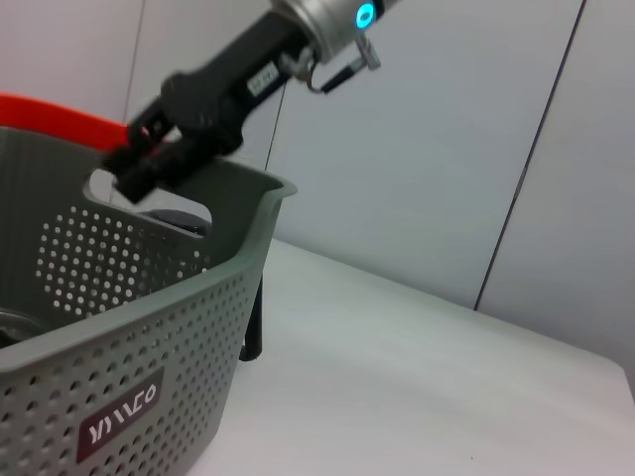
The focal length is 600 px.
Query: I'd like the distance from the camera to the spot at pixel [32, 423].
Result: 21.6 centimeters
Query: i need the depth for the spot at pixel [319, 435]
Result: 48.0 centimeters
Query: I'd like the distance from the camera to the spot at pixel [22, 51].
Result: 48.8 centimeters
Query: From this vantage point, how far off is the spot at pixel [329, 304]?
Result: 76.2 centimeters
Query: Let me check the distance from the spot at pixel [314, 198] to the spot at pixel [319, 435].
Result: 54.8 centimeters
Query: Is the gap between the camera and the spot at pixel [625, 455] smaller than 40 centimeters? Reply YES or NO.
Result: NO
